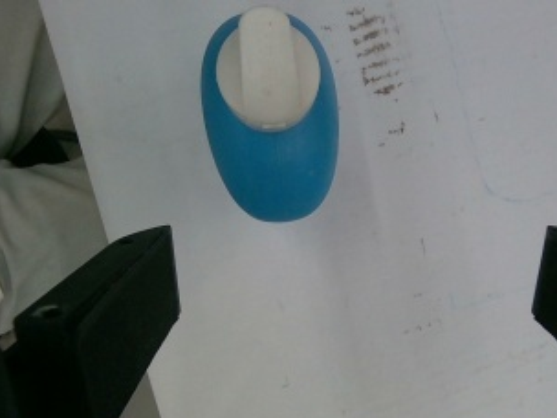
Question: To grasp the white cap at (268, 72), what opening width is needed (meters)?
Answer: 0.03 meters

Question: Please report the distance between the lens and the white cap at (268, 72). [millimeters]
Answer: 119 millimeters

